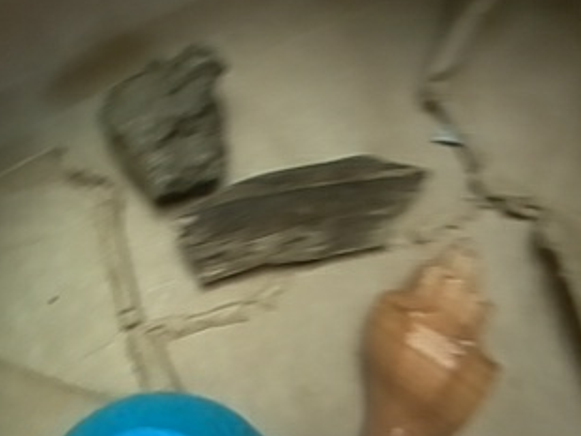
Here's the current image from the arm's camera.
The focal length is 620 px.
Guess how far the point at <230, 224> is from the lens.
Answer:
16 cm or so.
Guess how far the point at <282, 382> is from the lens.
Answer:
16 cm or so.
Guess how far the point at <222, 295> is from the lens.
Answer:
16 cm or so.
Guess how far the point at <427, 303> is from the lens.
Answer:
15 cm or so.
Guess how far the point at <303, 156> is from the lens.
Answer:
18 cm or so.
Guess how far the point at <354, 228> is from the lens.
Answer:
17 cm or so.
